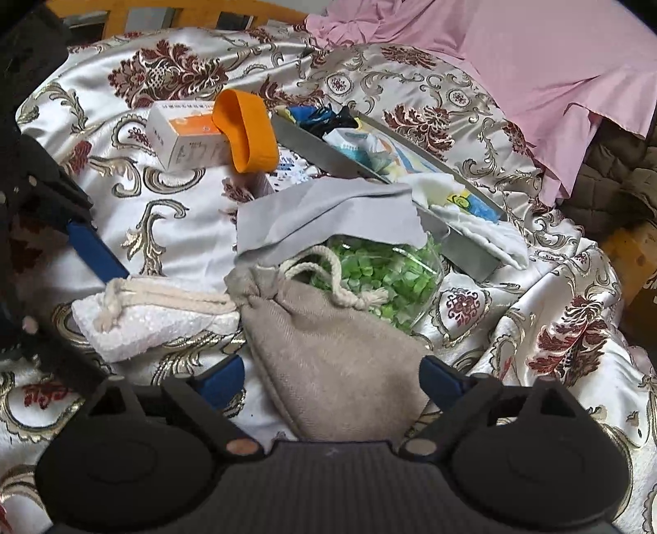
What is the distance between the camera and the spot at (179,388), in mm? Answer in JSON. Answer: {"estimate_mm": 78}
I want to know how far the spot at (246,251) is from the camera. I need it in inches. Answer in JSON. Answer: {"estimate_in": 9.2}
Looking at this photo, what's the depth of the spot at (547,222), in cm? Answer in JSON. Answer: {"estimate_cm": 57.6}
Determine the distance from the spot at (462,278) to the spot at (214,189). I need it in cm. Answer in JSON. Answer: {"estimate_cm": 27.6}
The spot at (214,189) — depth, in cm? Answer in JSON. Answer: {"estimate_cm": 27.1}
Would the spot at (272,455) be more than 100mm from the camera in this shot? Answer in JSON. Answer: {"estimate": false}
